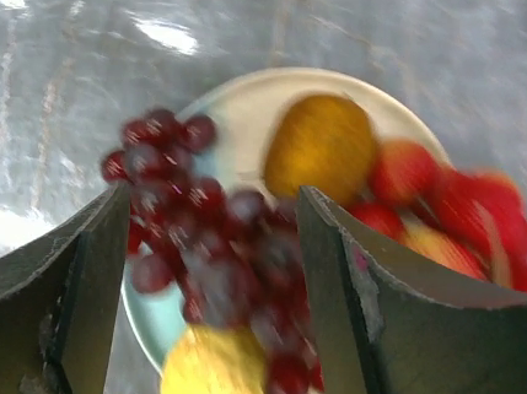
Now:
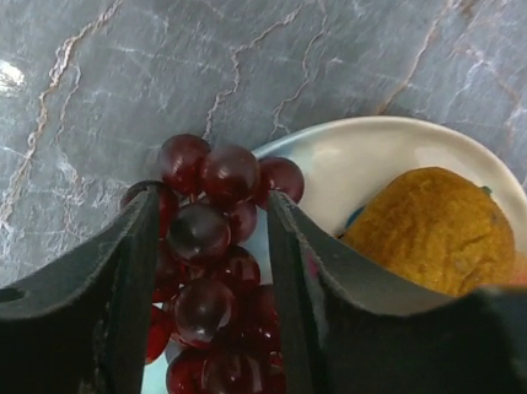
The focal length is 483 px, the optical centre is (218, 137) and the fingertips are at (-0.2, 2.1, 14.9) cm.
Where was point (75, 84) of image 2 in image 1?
[61, 107]
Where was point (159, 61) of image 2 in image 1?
[107, 81]
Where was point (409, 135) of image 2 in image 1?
[292, 82]
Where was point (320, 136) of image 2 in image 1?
[225, 99]
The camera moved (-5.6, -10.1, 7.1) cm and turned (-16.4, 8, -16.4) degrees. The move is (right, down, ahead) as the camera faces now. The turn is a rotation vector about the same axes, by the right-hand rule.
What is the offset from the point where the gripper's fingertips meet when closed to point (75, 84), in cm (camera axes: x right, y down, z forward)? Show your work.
Same point in image 1: (61, 107)
Lens distortion: small
Corrected for the turn = (61, 107) rotated by (16.4, -8, 16.4) degrees = (6, -104)
Parallax in y = -104 − 84 = -188 px
Pixels from centre = -104 − 137 = -241 px
Depth = (focal length × move down − pixels from centre × move ahead) / parallax = (483 × (-10.1) − (-241) × 7.1) / (-188) = (-4878.3 − (-1711.1)) / (-188) = -3167.2 / (-188) = 16.8 cm
Right of the camera = (x − centre x) × depth / focal length = (75 − 218) × 16.8 / 483 = -5.0 cm
Down from the camera = (y − centre y) × depth / focal length = (84 − 137) × 16.8 / 483 = -1.8 cm
Offset = (right, down, depth) − fingertips = (-5.0, -1.8, 16.8) − (-0.2, 2.1, 14.9) = (-4.8, -3.9, 1.9) cm
Between the fingers? no
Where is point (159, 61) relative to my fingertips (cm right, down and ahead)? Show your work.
Same point in image 1: (107, 81)
Lens distortion: small
Corrected for the turn = (107, 81) rotated by (16.4, -8, 16.4) degrees = (65, -117)
Parallax in y = -117 − 61 = -178 px
Pixels from centre = -117 − 137 = -254 px
Depth = (focal length × move down − pixels from centre × move ahead) / parallax = (483 × (-10.1) − (-254) × 7.1) / (-178) = (-4878.3 − (-1803.4)) / (-178) = -3074.9 / (-178) = 17.3 cm
Right of the camera = (x − centre x) × depth / focal length = (159 − 218) × 17.3 / 483 = -2.1 cm
Down from the camera = (y − centre y) × depth / focal length = (61 − 137) × 17.3 / 483 = -2.7 cm
Offset = (right, down, depth) − fingertips = (-2.1, -2.7, 17.3) − (-0.2, 2.1, 14.9) = (-1.9, -4.8, 2.4) cm
Between the fingers? no
